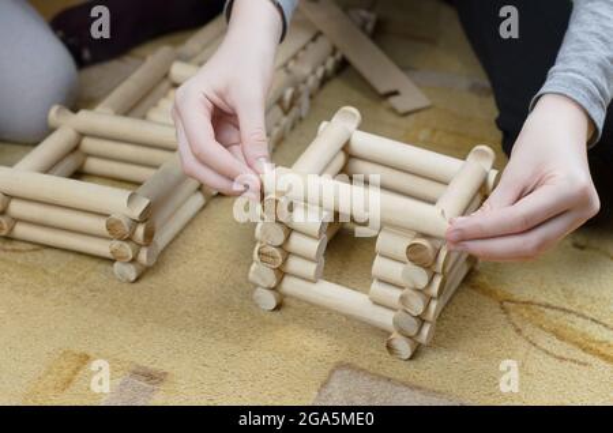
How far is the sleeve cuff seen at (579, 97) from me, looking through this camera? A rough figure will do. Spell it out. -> Ninety-three centimetres
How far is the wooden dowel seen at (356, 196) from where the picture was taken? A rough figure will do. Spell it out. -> Ninety-five centimetres
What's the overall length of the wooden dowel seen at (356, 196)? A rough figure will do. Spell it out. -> Fifteen centimetres
